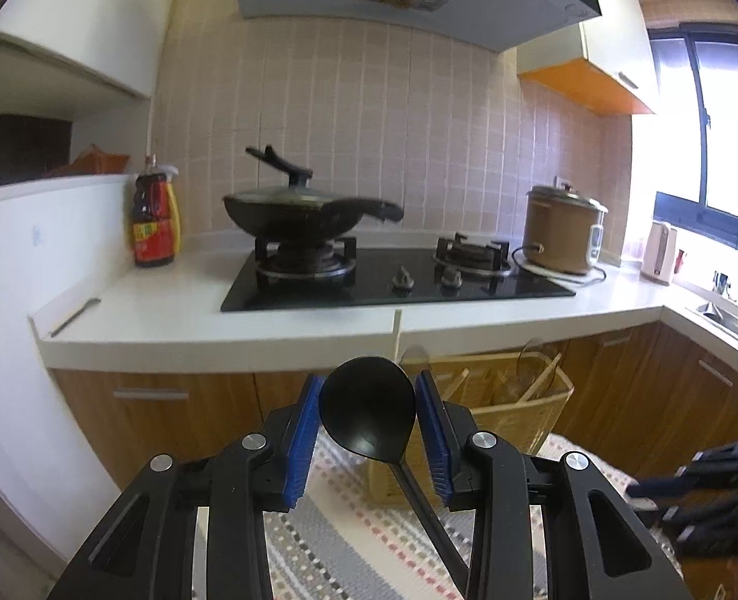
> What's the straight distance from the white counter at [192, 319] over to the lidded wok at [294, 211]? No need to be exact.
~247 mm
> How far is the rice cooker at [561, 237] located from the woven utensil basket at [525, 401]? No need to be exact.
~740 mm
> Between the black ladle at [366, 416] and the white counter at [192, 319], what's closest to the camera?
the black ladle
> What's the depth to the sauce bottle at [154, 221]? No need to be exact.
~638 mm
> From where this photo was taken, how far away is the woven utensil basket at [525, 401]? No need to be exact.
~237 mm
> Find out if the rice cooker at [561, 237] is farther than 2000 mm from the camera
no
> Could you work out the distance between the black ladle at [366, 416] and the striped tablecloth at [320, 555]? No need to be exact.
~229 mm
